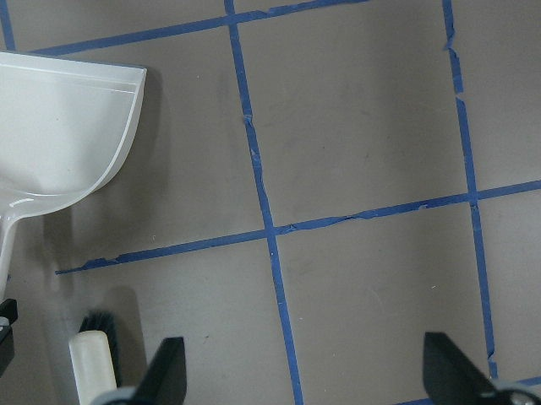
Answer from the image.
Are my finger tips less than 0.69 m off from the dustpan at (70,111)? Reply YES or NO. YES
